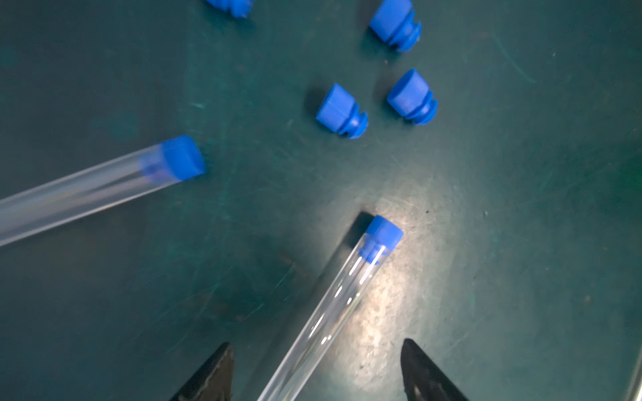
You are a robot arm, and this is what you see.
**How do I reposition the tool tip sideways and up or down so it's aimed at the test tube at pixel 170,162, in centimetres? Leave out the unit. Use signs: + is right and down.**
[-6.1, -6.3]

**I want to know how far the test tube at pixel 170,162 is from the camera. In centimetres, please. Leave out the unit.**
9.3

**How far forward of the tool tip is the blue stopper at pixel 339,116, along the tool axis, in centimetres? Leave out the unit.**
4.3

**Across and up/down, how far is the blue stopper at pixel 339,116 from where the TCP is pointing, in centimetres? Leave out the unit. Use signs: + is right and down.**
[1.0, -7.8]

